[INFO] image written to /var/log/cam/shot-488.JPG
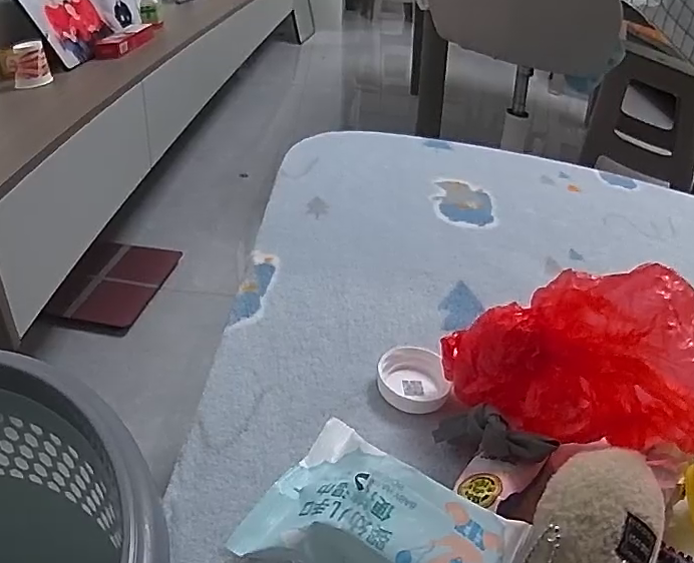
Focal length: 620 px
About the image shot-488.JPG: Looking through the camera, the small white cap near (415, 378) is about 326mm away.
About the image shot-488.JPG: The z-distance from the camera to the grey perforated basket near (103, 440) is 238mm.
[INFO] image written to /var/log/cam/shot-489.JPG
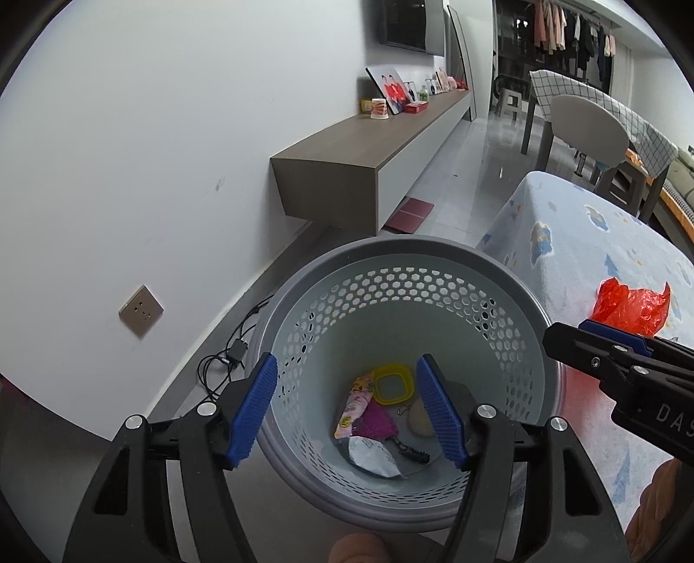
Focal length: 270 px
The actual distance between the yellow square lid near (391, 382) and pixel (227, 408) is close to 380mm.
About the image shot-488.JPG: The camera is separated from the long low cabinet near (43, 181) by 718mm.
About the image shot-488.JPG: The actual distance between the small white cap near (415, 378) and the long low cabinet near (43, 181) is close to 602mm.
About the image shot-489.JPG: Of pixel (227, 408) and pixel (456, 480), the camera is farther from pixel (456, 480).
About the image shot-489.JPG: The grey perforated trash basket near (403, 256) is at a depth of 278mm.
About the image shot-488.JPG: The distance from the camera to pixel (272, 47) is 2926mm.
